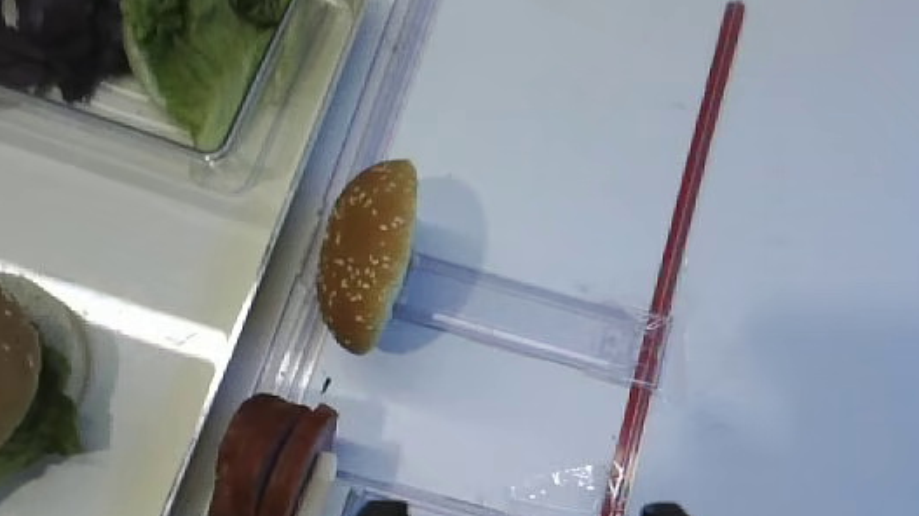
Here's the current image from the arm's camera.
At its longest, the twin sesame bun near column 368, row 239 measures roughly 3 inches.
